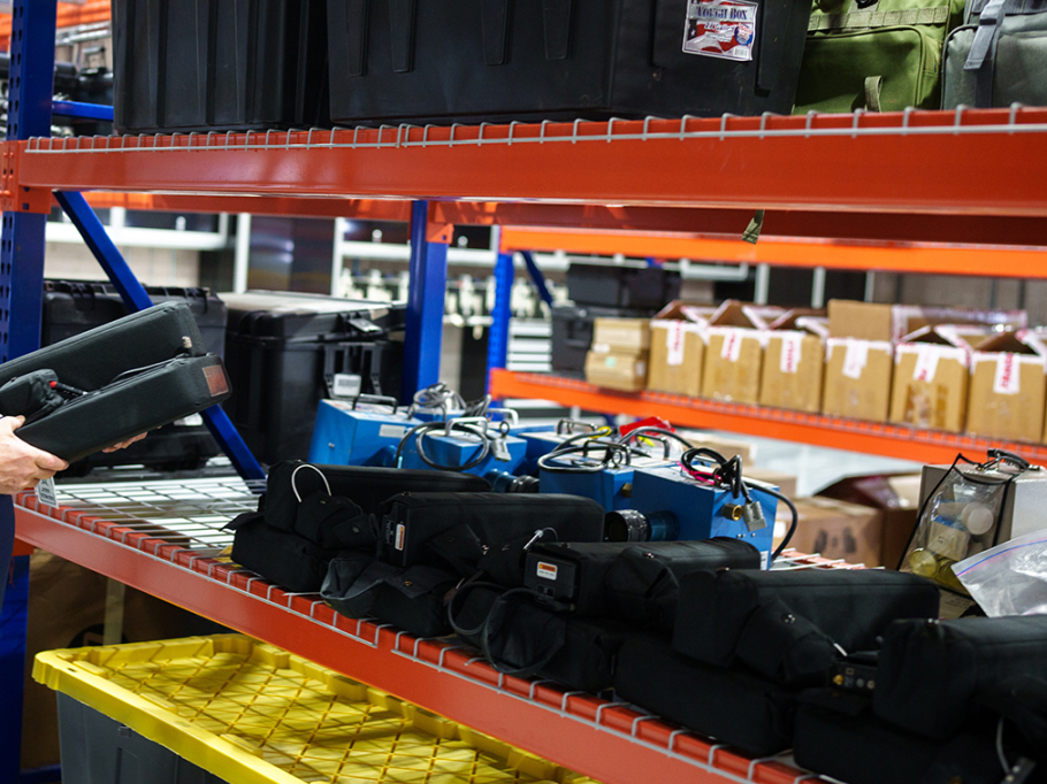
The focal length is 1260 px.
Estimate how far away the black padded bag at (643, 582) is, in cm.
178.4
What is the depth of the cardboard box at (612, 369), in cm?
568.4
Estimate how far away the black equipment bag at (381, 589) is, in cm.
197.8
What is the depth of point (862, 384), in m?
4.910
